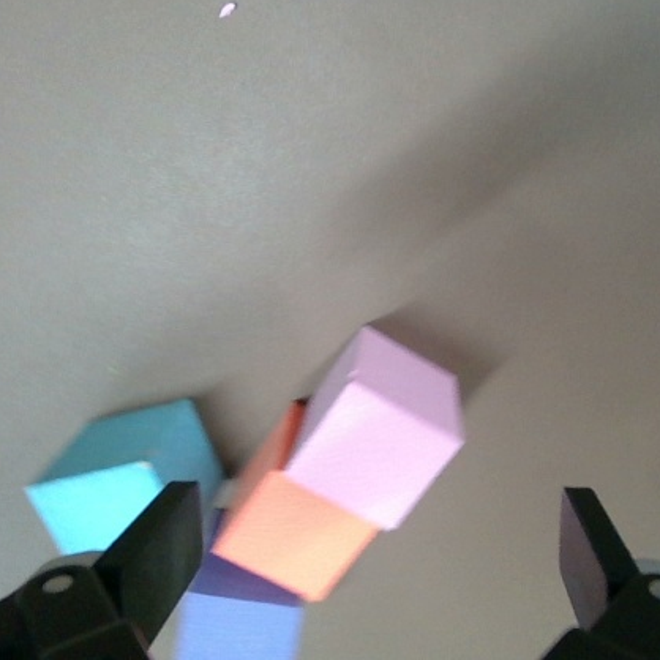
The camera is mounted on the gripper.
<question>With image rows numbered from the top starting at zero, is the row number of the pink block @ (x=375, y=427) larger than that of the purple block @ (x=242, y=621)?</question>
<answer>no</answer>
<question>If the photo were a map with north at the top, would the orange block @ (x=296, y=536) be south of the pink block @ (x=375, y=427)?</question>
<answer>yes</answer>
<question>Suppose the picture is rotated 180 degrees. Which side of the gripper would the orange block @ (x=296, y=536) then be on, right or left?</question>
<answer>right</answer>
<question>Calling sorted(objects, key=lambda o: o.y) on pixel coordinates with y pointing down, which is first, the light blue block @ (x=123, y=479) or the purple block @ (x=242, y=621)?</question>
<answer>the light blue block</answer>
